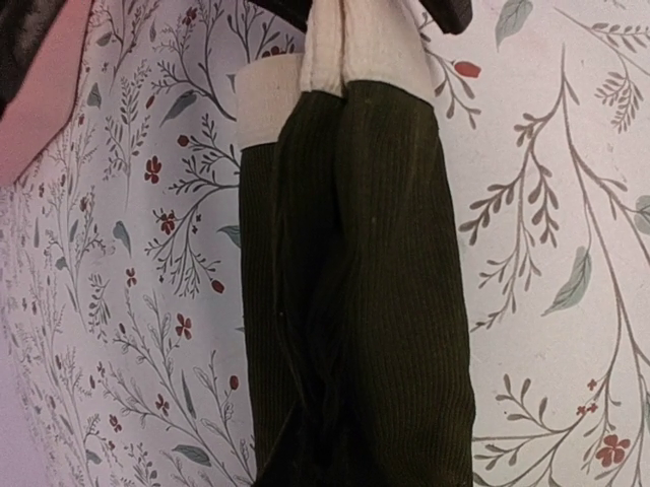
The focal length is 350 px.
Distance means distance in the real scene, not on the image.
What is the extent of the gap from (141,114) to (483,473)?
0.890ft

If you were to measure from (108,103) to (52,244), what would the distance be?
0.465 ft

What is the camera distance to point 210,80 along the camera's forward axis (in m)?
0.171

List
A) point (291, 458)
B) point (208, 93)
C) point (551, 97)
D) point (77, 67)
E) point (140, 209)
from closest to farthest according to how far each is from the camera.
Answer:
1. point (291, 458)
2. point (551, 97)
3. point (208, 93)
4. point (140, 209)
5. point (77, 67)

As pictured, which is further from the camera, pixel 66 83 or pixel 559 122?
pixel 66 83

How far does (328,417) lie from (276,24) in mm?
174

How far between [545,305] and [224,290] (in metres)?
0.140

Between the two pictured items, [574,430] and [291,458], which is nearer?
[291,458]

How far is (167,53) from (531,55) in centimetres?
20.8

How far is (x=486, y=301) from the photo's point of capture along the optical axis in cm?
11.5

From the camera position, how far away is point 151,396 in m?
0.190

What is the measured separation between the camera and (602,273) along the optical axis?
0.316ft

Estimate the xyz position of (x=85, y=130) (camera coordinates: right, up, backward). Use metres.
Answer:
(-0.194, 0.089, -0.230)

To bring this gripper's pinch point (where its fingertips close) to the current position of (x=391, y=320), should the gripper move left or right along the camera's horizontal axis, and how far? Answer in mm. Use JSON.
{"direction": "right", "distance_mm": 17}

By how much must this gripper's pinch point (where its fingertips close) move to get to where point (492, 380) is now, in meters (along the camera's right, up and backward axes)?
(0.064, -0.002, -0.019)

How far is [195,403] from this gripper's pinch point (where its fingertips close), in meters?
0.115

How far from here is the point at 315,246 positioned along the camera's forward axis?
85 millimetres

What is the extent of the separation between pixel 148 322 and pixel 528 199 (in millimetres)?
206

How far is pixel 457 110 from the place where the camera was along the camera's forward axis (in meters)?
0.120

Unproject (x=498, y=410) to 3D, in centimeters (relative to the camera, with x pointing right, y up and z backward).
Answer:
(6.8, -6.6, -11.0)

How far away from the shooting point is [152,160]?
0.188 meters

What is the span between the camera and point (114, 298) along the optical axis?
20.4 centimetres

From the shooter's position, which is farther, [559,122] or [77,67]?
[77,67]

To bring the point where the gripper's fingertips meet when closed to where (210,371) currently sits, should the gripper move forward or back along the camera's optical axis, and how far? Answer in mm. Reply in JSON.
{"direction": "forward", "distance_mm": 73}

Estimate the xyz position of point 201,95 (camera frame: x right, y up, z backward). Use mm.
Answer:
(-67, 79, -173)

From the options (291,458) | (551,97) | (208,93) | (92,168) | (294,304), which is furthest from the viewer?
(92,168)

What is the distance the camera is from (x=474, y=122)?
11.7 centimetres
